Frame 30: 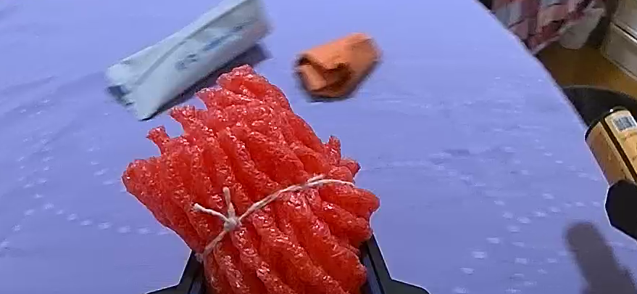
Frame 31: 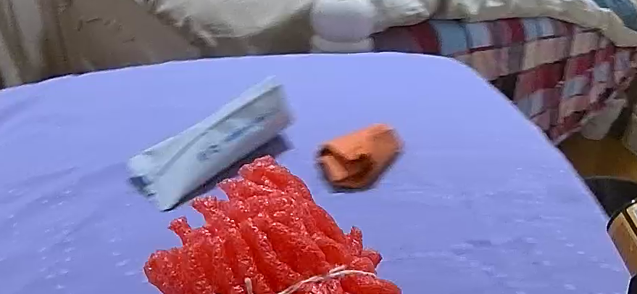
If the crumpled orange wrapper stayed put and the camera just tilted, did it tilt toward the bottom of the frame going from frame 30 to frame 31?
no
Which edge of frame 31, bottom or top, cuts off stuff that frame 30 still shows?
bottom
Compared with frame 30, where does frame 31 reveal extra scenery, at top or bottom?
top
